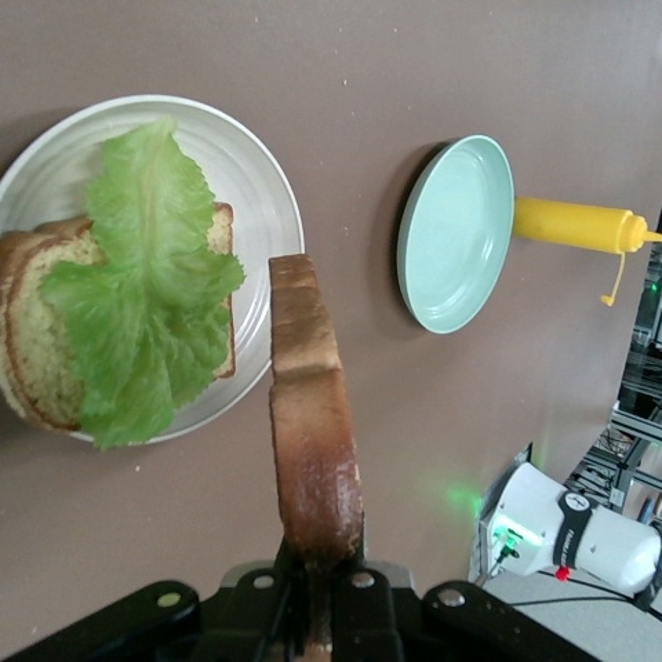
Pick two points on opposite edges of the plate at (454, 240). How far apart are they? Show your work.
Real span ≈ 20.1 cm
Opposite edges: (437, 331), (473, 136)
Span in the image = √((473 − 437)² + (331 − 136)²) = 198 px
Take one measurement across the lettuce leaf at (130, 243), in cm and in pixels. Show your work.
Real span ≈ 14.8 cm
Opposite edges: (103, 150), (179, 405)
Span in the image = √((179 − 103)² + (405 − 150)²) = 266 px
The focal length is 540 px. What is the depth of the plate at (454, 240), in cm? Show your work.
Distance = focal length × real span ÷ span in the image = 540 × 20.1 ÷ 198 = 54.8 cm
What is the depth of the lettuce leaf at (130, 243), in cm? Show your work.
Distance = focal length × real span ÷ span in the image = 540 × 14.8 ÷ 266 = 30.0 cm
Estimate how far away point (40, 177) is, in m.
0.25
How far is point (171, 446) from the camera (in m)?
0.38
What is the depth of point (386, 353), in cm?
55.7
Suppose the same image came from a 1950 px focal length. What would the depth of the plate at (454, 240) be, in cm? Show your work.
Distance = focal length × real span ÷ span in the image = 1950 × 20.1 ÷ 198 = 198.0 cm
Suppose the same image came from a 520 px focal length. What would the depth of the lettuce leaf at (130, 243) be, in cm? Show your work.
Distance = focal length × real span ÷ span in the image = 520 × 14.8 ÷ 266 = 28.9 cm
